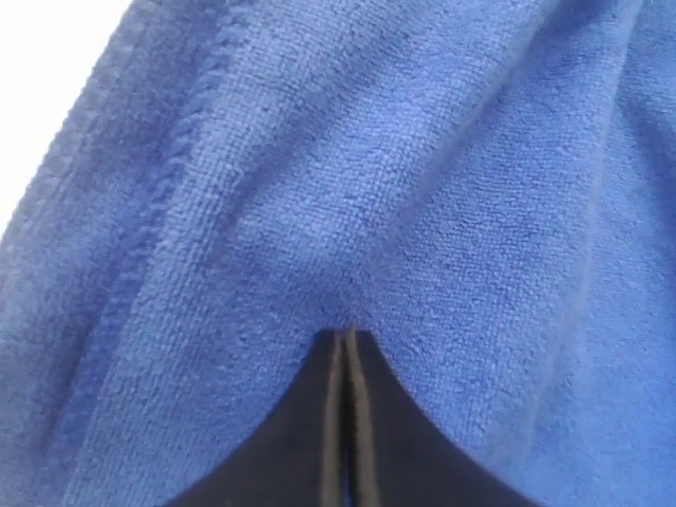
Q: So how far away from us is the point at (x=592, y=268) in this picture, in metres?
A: 0.140 m
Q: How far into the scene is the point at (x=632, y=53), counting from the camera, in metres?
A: 0.141 m
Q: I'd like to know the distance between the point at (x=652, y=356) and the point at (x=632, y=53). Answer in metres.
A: 0.083 m
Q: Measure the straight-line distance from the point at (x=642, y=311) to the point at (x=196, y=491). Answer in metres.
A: 0.131 m
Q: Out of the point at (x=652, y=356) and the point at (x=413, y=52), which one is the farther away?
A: the point at (x=652, y=356)
